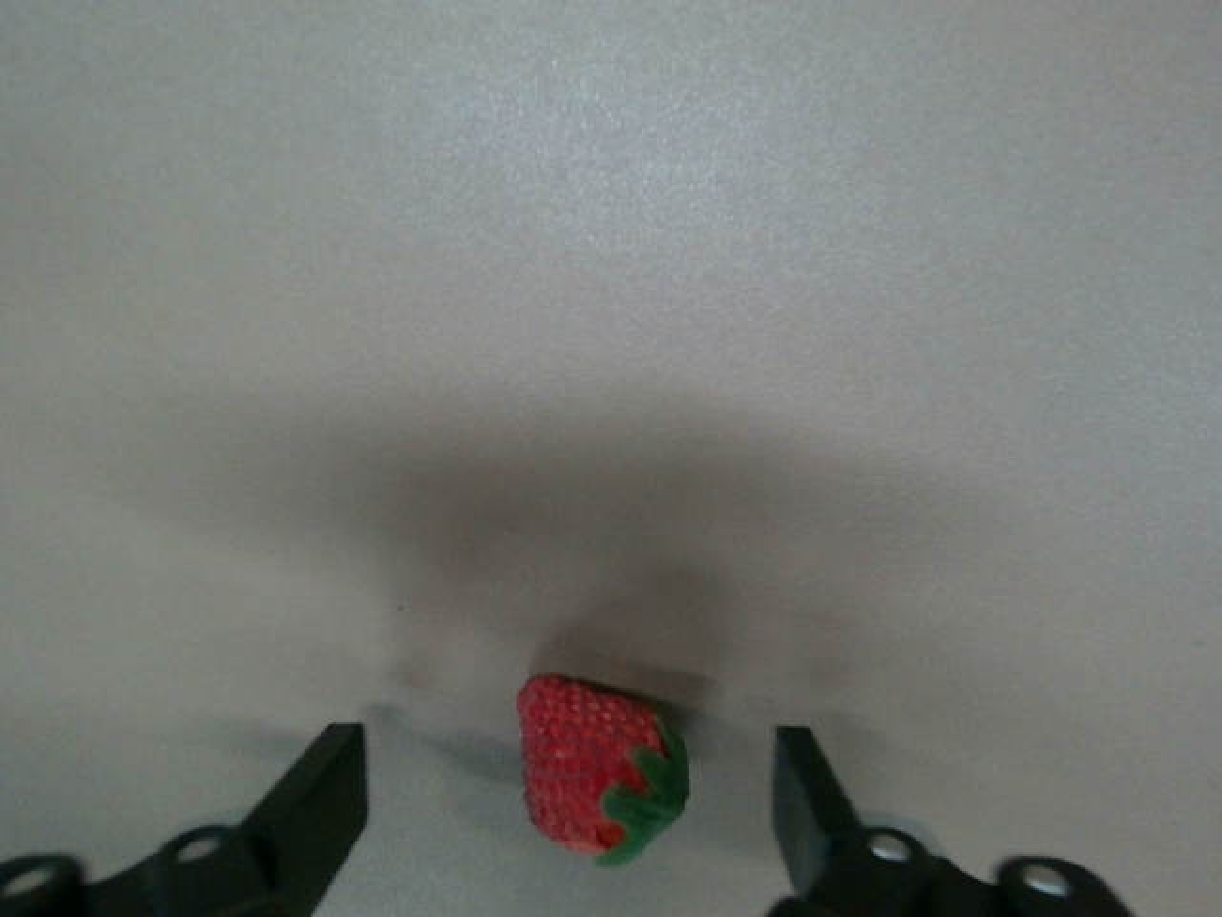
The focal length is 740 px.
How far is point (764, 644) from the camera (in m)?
0.155
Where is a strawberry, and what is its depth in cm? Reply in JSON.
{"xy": [604, 774], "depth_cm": 13.4}
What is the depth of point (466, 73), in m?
0.133
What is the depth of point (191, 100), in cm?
13.4
